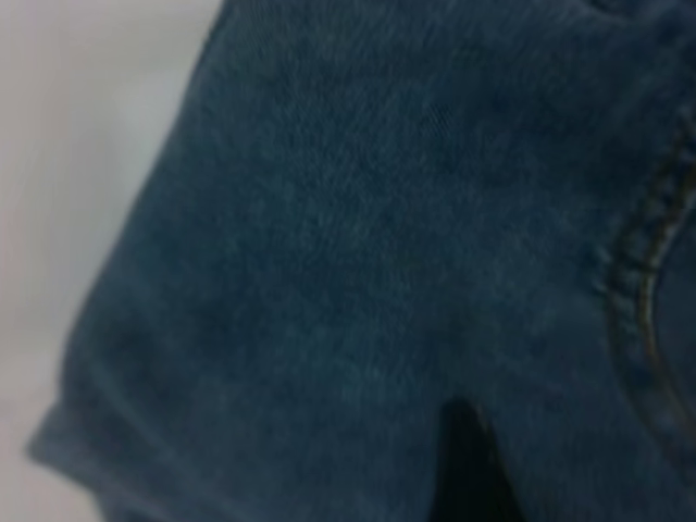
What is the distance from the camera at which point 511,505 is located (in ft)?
0.291
